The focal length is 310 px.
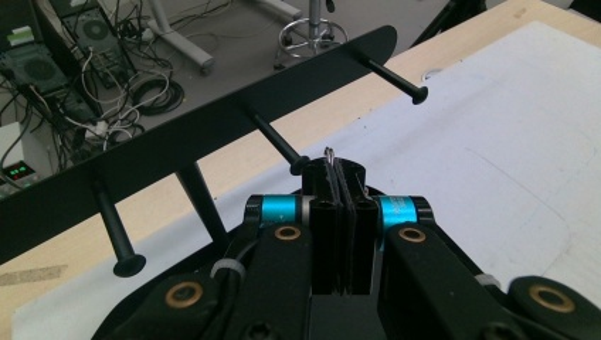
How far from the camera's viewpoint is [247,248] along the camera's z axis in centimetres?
7.6

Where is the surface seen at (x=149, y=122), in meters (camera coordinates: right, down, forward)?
(-0.637, -0.200, 1.291)

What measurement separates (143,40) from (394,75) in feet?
5.909

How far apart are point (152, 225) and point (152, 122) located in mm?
1112

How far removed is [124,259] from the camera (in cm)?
9.3

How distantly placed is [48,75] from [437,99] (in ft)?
4.295

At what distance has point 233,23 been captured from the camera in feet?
5.674

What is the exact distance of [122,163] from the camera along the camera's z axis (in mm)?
115

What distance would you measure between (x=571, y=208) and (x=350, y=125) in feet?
0.803

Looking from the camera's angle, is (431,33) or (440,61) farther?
(431,33)

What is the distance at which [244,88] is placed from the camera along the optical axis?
0.419ft

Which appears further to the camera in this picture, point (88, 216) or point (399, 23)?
point (399, 23)

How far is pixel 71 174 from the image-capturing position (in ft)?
0.347

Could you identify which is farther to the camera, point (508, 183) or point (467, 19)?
point (467, 19)

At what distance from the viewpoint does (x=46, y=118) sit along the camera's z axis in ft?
3.811

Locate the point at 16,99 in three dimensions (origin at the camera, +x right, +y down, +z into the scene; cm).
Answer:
(-132.0, -32.6, 141.8)

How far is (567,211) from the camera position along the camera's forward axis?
1.016 feet

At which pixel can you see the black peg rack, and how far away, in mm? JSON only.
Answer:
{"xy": [213, 121], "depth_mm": 129}
